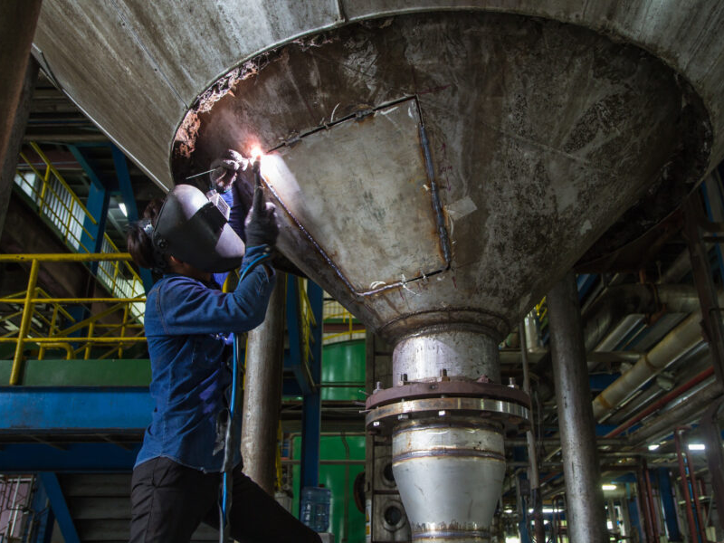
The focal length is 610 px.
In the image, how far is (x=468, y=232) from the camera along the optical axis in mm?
2227

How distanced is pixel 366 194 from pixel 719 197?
4928 mm

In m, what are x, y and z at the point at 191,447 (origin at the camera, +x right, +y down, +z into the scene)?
(-0.52, 0.54, 1.86)

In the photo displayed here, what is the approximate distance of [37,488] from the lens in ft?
35.4

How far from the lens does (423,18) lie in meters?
1.87

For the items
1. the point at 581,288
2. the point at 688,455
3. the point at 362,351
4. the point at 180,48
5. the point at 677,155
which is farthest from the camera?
the point at 362,351

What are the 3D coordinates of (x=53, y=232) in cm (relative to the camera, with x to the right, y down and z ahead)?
(-463, -59, 926)

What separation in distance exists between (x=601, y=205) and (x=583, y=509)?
2.86 metres

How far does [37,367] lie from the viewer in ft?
17.9

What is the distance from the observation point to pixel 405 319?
2412 millimetres

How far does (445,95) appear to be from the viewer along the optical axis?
2020 mm

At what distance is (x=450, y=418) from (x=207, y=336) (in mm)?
912

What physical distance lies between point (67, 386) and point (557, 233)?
4543 mm

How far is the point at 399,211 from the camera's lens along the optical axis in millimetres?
2192

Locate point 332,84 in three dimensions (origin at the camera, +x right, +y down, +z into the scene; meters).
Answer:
(-0.10, -0.63, 2.03)

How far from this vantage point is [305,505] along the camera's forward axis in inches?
232

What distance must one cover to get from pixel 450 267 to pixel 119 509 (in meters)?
6.55

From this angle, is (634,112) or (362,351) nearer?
(634,112)

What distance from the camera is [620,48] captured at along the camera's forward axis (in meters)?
1.99

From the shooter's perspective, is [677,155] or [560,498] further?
[560,498]

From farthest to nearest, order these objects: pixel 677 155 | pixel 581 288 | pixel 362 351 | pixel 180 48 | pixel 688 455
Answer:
1. pixel 362 351
2. pixel 581 288
3. pixel 688 455
4. pixel 677 155
5. pixel 180 48

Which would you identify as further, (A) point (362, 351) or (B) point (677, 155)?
(A) point (362, 351)

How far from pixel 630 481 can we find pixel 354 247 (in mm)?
15502
